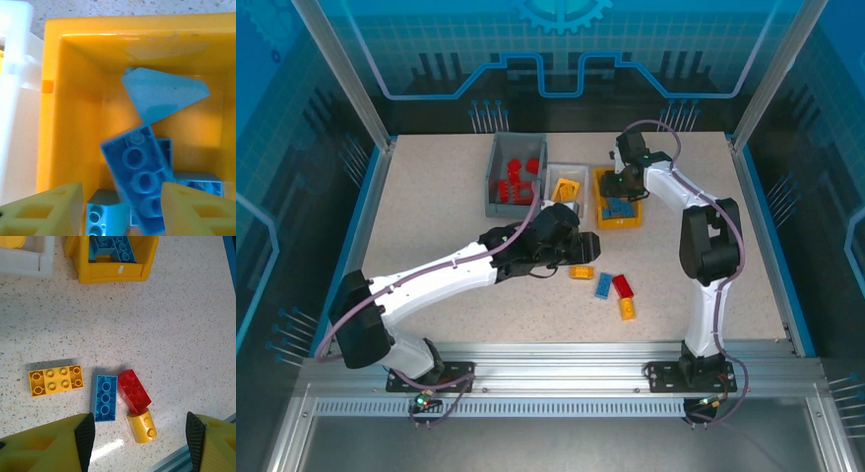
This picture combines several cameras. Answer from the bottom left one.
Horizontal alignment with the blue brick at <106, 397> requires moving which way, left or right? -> Left
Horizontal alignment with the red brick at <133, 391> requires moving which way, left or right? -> Left
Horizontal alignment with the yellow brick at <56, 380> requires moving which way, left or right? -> Left
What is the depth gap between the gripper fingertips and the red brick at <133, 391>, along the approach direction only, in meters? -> 0.170 m
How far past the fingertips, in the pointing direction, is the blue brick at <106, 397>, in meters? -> 0.148 m
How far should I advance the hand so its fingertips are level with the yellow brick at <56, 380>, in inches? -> 5.0 in
